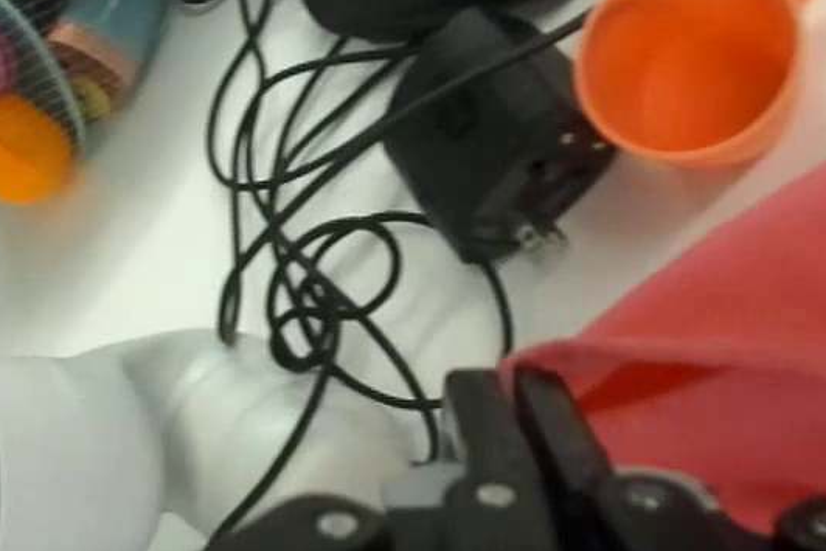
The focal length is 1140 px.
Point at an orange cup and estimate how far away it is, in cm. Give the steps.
Pixel: (688, 65)
Edges: (597, 8), (800, 59)
Size in pixels = √((800 - 597)² + (59 - 8)²) = 209 px
Physical size ≈ 5.5 cm
Depth = focal length × physical size / size in pixels = 1140 × 5.5 / 209 = 30.0 cm
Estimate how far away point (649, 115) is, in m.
0.332
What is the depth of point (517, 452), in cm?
13.9
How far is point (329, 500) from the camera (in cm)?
12.3
